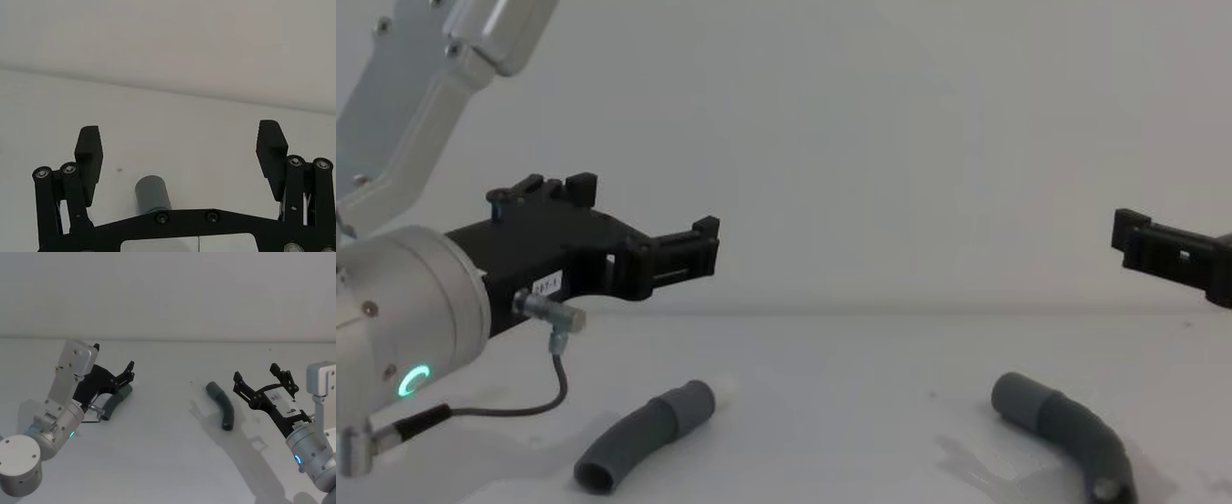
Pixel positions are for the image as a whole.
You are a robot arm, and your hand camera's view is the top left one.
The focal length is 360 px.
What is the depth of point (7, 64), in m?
0.53
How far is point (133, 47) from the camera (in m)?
0.47
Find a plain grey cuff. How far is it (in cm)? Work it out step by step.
Location: (151, 195)
Edge pixels: (135, 197), (166, 191)
Size in pixels = √((166 − 135)² + (197 − 191)²) = 32 px
Actual size ≈ 2.5 cm
Depth = focal length × actual size ÷ size in pixels = 360 × 2.5 ÷ 32 = 28.1 cm
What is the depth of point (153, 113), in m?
0.43
